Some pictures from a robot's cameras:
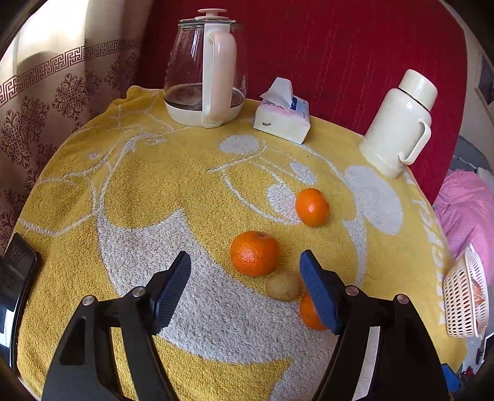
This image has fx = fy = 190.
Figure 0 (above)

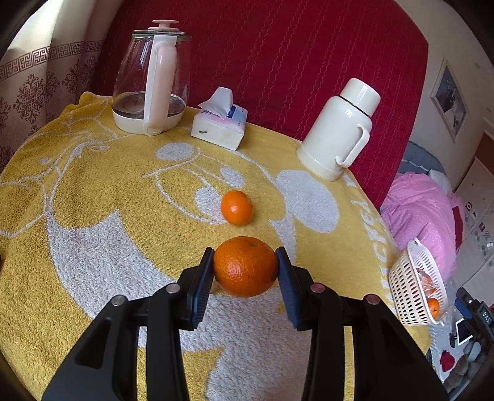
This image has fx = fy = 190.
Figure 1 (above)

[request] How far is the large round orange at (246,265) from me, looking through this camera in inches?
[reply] 3.9 inches.
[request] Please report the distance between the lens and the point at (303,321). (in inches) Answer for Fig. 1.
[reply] 2.5 inches.
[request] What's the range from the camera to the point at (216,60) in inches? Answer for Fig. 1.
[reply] 22.7 inches.
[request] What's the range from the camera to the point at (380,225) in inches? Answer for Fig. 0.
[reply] 8.8 inches.
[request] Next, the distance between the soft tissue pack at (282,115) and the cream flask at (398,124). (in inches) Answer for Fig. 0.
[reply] 9.5 inches.
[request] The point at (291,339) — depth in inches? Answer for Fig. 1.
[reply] 5.8 inches.
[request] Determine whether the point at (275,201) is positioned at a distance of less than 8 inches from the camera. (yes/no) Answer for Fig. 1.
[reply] No.
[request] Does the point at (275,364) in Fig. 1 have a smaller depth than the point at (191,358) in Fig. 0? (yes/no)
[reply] No.
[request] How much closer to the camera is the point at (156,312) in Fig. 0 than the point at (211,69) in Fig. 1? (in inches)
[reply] 20.9 inches.
